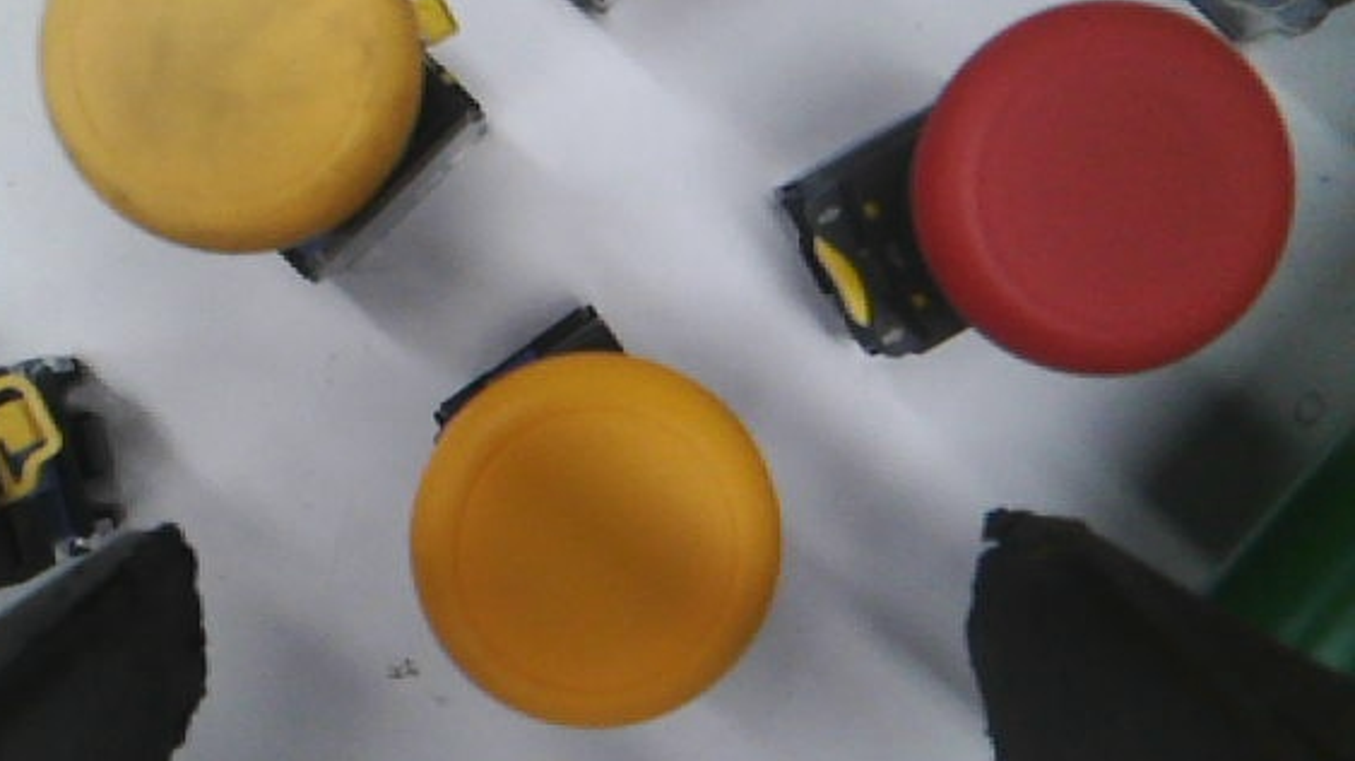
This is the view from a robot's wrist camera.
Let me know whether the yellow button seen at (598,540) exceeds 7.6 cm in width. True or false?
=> false
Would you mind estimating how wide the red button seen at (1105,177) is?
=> 3.8 cm
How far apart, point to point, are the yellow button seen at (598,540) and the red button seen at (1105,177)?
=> 6.3 cm
